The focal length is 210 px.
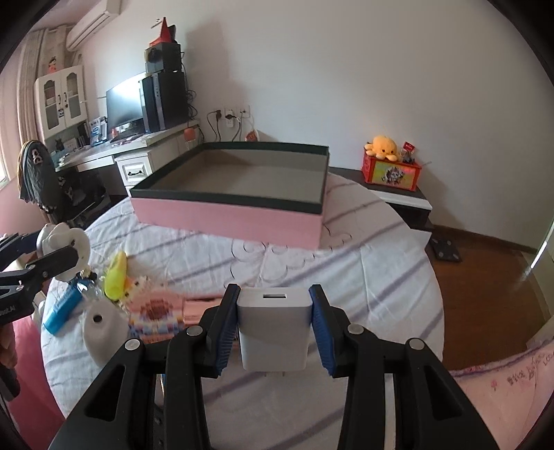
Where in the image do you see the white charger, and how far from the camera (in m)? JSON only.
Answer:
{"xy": [274, 329], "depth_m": 0.104}

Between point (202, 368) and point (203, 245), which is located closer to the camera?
point (202, 368)

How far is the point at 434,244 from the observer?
48.23 inches

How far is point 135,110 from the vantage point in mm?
1102

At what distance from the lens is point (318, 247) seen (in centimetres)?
23.6

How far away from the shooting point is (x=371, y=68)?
2.739ft

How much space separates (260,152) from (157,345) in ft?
1.35

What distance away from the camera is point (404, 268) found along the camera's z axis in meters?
0.20

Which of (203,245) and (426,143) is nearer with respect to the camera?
(203,245)

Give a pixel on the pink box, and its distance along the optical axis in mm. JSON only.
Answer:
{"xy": [229, 222], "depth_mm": 245}

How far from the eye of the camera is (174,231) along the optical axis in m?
0.27

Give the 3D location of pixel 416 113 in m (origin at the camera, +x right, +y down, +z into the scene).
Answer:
(0.868, -0.750, 0.916)

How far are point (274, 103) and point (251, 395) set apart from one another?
53.09 inches

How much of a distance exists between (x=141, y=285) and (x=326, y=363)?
0.584ft

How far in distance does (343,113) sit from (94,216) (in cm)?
222.2

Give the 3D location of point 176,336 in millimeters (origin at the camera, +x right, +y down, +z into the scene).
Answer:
(-36, 38, 69)

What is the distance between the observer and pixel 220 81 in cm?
106.2

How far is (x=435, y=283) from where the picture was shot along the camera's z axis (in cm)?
18.5

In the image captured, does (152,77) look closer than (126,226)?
No
